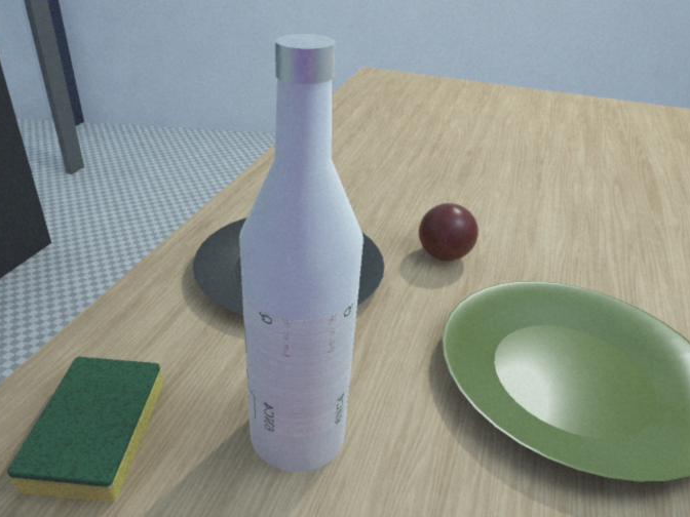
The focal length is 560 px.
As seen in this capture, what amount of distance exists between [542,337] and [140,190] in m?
2.277

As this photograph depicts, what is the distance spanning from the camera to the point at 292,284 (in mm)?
317

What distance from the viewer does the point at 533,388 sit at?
1.640 feet

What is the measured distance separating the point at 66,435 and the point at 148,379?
0.243 ft

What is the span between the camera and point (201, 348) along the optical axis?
51.6 cm

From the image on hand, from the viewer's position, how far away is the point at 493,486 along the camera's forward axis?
421 millimetres

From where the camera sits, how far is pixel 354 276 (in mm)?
339

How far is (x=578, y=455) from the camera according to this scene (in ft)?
1.411

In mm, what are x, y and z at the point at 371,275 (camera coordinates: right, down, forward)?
(27, 18, 606)

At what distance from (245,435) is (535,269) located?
39.2cm

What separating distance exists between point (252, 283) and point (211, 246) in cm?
31.8

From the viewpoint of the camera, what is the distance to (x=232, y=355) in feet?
1.677

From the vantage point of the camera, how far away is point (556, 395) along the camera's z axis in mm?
495

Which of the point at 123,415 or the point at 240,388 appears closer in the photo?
the point at 123,415

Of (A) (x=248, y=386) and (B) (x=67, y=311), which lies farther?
(B) (x=67, y=311)

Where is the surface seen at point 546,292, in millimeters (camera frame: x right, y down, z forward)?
(207, 35, 594)

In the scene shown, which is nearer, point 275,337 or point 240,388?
point 275,337

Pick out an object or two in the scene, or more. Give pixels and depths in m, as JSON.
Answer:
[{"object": "plate", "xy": [589, 381], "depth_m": 0.512}, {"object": "bottle", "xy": [300, 273], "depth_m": 0.312}, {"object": "ball", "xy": [448, 232], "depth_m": 0.619}, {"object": "sponge", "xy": [88, 431], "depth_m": 0.401}]
